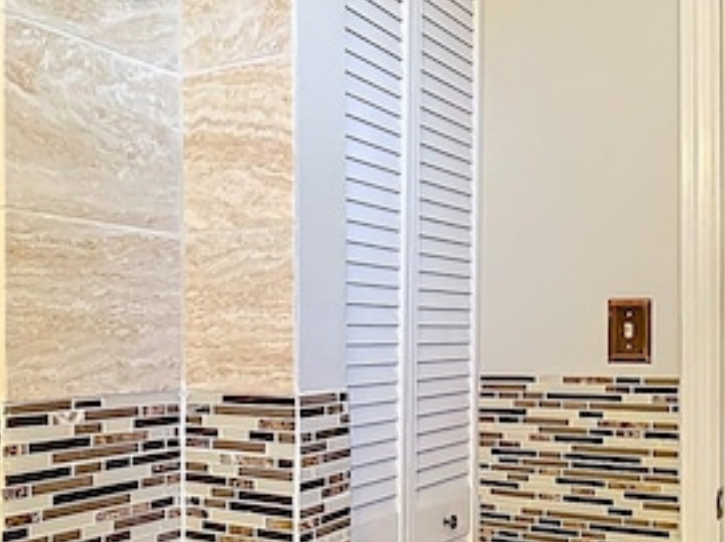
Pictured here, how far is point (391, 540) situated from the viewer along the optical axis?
156cm

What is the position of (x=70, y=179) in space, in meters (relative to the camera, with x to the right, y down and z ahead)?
(-0.37, -0.11, 1.19)

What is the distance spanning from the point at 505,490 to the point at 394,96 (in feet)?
2.61

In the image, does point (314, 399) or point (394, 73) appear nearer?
point (314, 399)

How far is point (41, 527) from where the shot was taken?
1.13 m

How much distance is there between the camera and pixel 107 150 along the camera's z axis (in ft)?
4.06

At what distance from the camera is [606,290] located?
1.75 metres

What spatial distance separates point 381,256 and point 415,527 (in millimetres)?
494

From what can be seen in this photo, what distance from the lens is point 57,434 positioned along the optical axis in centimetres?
115

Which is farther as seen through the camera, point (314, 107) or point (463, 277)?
point (463, 277)

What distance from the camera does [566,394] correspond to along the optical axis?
1.77m

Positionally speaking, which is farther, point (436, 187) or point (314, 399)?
point (436, 187)

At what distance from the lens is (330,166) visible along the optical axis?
1345 mm

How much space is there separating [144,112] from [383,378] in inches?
22.6

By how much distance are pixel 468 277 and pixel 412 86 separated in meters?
0.40

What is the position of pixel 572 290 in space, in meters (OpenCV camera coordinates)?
(0.40, 0.04, 1.78)

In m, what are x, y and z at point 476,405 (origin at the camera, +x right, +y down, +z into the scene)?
(0.23, 0.27, 1.85)

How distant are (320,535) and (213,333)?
1.04ft

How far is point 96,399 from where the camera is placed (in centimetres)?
120

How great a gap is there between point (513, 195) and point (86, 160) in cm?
92

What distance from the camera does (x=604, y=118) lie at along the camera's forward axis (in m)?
1.77
